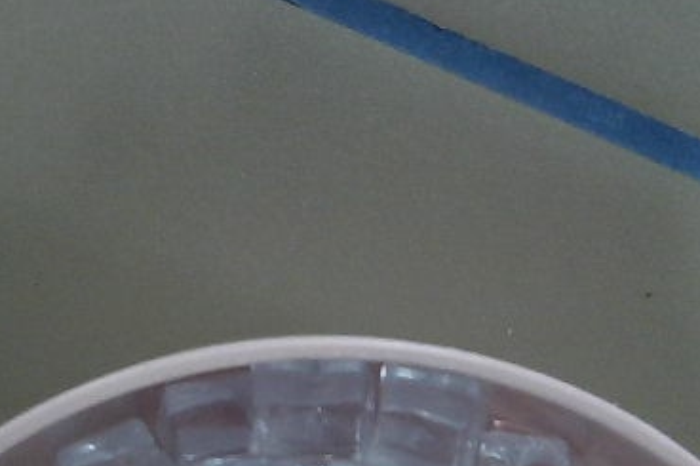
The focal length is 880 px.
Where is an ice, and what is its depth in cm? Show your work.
Position in the image: (314, 404)
Edge pixels: (254, 408), (372, 410)
Span in the image = √((372 − 254)² + (410 − 408)²) = 118 px
Physical span ≈ 2.5 cm
Distance from the camera = focal length × physical span / span in the image = 880 × 2.5 / 118 = 18.6 cm
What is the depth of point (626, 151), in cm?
23.4
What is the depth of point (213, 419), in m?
0.193
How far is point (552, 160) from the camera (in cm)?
23.4
